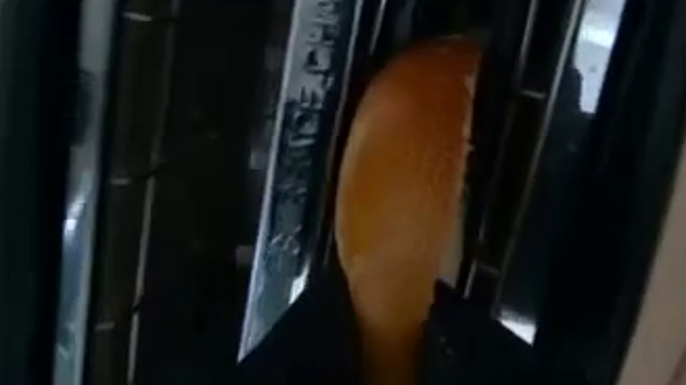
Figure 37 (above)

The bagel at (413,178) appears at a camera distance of 9.4 centimetres.
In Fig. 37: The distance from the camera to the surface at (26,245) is 11.6 centimetres.
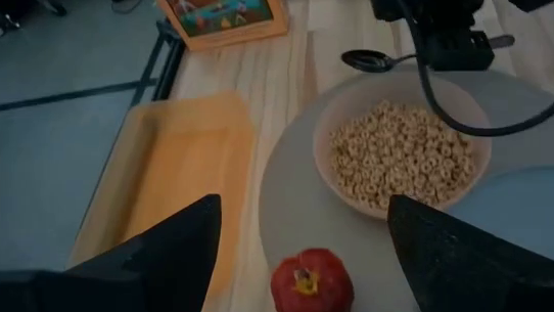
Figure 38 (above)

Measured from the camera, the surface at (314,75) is 50.6 centimetres away.
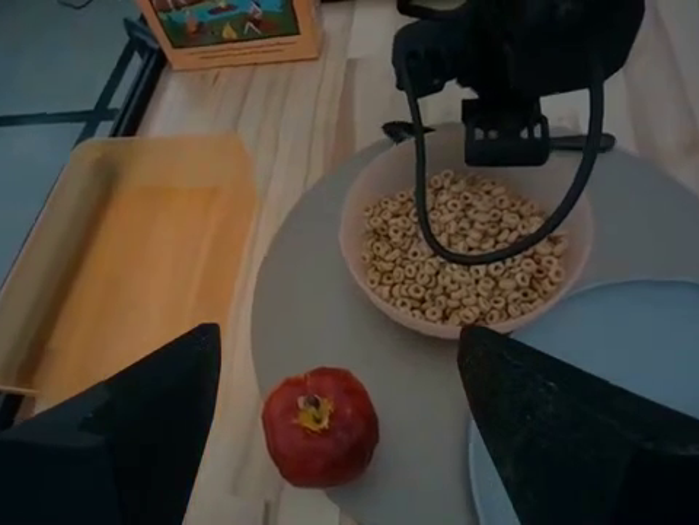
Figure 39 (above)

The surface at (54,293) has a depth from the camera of 42.4 centimetres.
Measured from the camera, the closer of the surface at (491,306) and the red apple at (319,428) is the red apple at (319,428).
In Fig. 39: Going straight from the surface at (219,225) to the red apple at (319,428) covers 20.9 centimetres.
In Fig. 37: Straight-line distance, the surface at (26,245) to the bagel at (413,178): 6.9 centimetres.
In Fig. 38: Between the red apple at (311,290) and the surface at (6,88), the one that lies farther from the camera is the surface at (6,88).
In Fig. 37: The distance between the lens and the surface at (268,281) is 11.3 centimetres.
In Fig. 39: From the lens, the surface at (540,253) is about 35.1 centimetres away.
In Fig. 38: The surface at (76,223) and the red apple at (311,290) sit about 172.9 centimetres from each other.
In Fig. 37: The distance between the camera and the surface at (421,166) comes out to 9.5 centimetres.
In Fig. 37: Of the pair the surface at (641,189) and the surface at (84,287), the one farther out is the surface at (84,287).
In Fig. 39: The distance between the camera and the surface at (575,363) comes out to 34.4 centimetres.
